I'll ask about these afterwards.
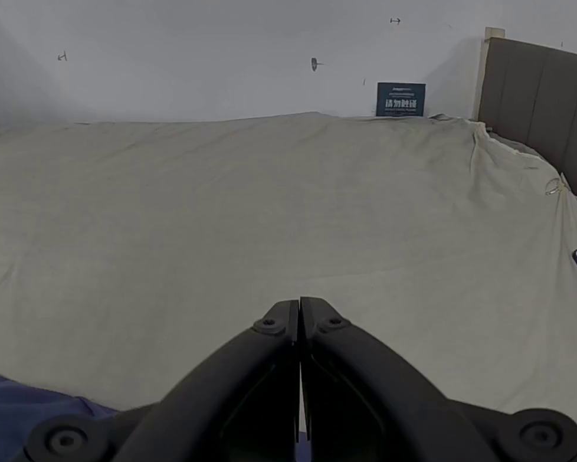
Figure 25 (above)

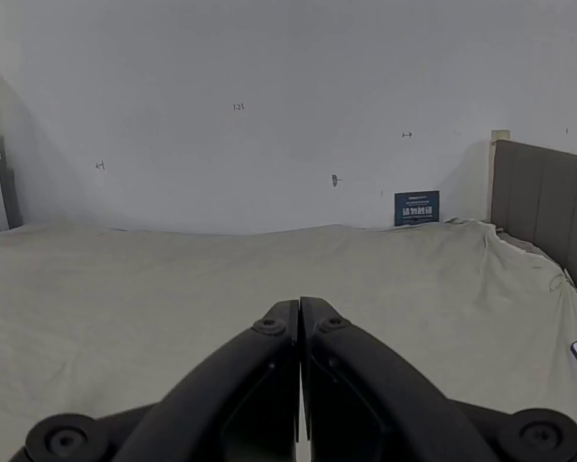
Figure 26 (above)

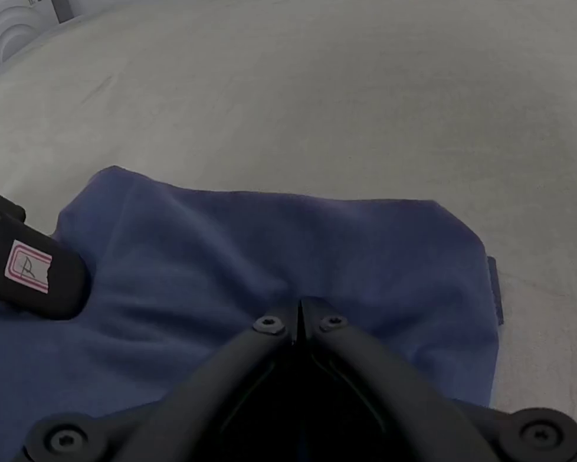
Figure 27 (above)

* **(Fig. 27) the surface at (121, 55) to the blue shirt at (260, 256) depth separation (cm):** 28.5
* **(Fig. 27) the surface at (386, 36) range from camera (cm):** 31.8
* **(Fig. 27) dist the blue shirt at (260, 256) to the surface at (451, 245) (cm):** 8.2
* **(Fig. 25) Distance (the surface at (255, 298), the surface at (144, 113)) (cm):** 97.8
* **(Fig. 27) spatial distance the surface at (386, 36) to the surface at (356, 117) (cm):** 16.9
